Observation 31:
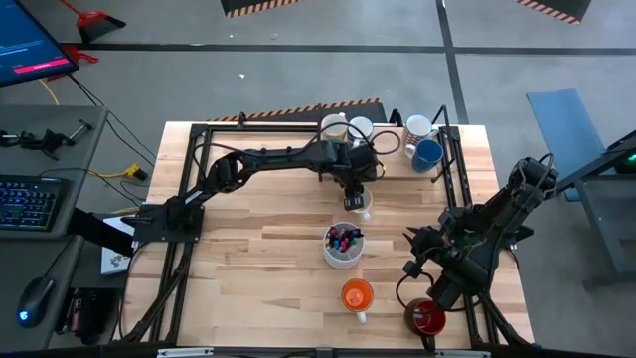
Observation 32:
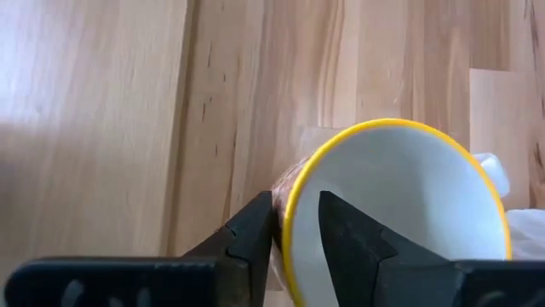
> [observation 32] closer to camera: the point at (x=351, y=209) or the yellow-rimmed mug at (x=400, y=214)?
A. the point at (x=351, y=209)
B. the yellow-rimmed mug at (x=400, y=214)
A.
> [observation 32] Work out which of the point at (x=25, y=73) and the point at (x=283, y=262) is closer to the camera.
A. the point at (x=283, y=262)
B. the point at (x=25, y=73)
A.
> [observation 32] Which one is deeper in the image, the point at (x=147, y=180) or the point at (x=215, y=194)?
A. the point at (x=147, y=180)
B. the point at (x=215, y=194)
B.
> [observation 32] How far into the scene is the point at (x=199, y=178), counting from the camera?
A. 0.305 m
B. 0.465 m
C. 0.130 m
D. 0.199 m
D.
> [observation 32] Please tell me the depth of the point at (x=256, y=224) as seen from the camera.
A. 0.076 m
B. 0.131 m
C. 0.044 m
A.
